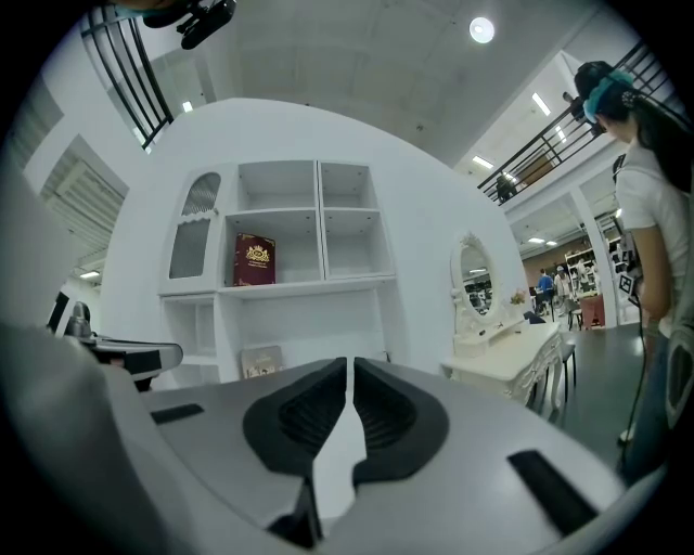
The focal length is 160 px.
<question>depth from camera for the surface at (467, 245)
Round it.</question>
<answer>117 centimetres</answer>
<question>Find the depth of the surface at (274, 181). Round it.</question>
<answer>81 centimetres</answer>
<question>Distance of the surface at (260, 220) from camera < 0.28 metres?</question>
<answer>no</answer>
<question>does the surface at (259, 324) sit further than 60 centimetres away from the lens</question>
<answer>yes</answer>
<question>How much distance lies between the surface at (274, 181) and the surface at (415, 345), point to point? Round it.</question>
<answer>125 centimetres</answer>
